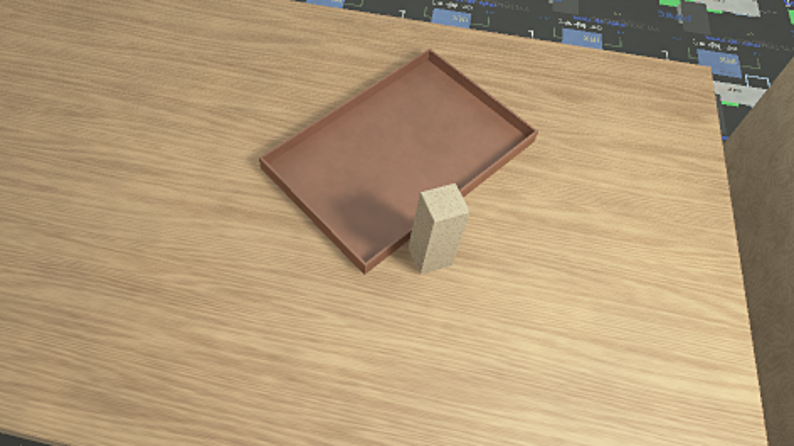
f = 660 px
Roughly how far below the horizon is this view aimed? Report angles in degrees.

58

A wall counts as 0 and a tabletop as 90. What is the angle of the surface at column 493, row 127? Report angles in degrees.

90

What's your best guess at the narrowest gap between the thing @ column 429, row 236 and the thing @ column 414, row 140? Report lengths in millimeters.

6

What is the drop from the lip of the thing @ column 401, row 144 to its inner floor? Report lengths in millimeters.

19

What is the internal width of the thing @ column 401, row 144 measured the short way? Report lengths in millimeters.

191

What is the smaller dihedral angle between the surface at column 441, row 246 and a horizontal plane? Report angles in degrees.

90

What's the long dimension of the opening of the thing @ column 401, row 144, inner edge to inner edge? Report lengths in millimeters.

295

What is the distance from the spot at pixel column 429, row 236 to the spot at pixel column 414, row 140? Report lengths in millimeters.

209

